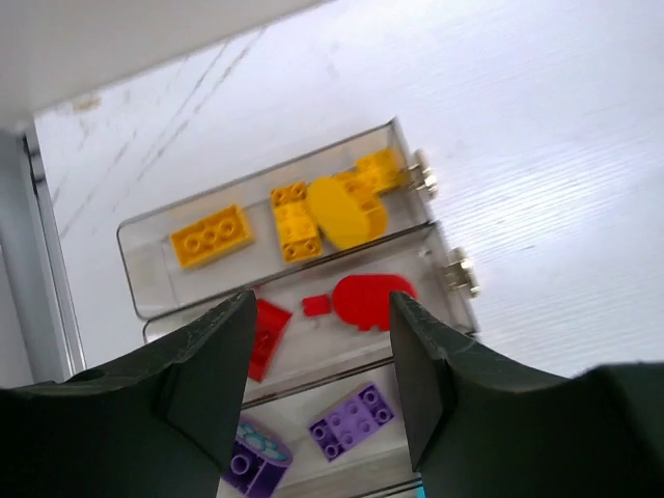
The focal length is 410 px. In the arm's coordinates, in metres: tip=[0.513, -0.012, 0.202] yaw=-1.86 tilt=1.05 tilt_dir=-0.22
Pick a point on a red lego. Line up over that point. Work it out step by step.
Red lego: pixel (360, 296)
Going straight down, the gripper lands at: (353, 308)
Gap right in the picture ~ 0.006 m
Gap up in the picture ~ 0.009 m
Picture right, in the arm's axes = (cos(yaw), sin(yaw)) = (cos(-1.86), sin(-1.86)) = (-0.285, -0.958)
Picture up, in the arm's axes = (-sin(yaw), cos(yaw)) = (0.958, -0.285)
Move = gap right * picture right + gap up * picture up = 0.006 * (-0.285, -0.958) + 0.009 * (0.958, -0.285) = (0.007, -0.008) m
Goal = tip + move = (0.513, -0.012) + (0.007, -0.008) = (0.520, -0.020) m
Length of the move = sqrt(0.007**2 + (-0.008)**2) = 0.011 m
Lined up before moving (within 0.02 m)? 0.011 < 0.02, so yes
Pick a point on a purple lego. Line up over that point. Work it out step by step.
Purple lego: pixel (363, 412)
Going straight down, the gripper lands at: (353, 308)
Gap right in the picture ~ 0.006 m
Gap up in the picture ~ -0.079 m
Picture right, in the arm's axes = (cos(yaw), sin(yaw)) = (cos(-1.86), sin(-1.86)) = (-0.285, -0.958)
Picture up, in the arm's axes = (-sin(yaw), cos(yaw)) = (0.958, -0.285)
Move = gap right * picture right + gap up * picture up = 0.006 * (-0.285, -0.958) + (-0.079) * (0.958, -0.285) = (-0.077, 0.017) m
Goal = tip + move = (0.513, -0.012) + (-0.077, 0.017) = (0.436, 0.005) m
Length of the move = sqrt((-0.077)**2 + 0.017**2) = 0.079 m
Lined up before moving (within 0.02 m)? 0.079 >= 0.02, so no
